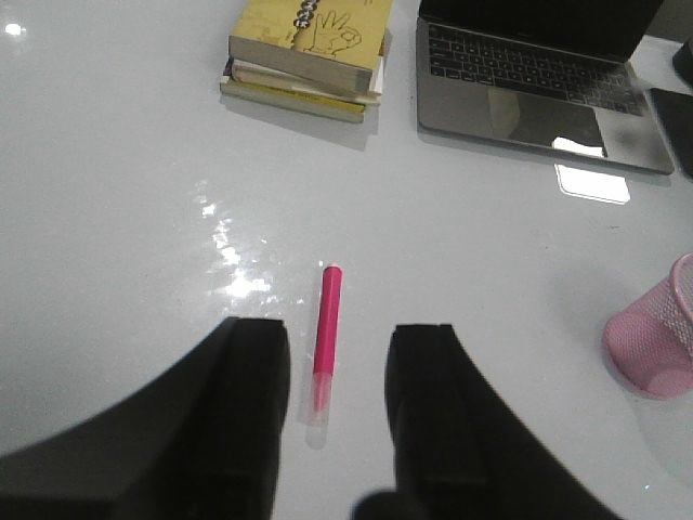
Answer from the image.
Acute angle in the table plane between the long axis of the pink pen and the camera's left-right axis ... 87°
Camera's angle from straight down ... 35°
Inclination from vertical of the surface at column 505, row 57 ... 90°
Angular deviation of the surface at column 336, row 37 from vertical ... 87°
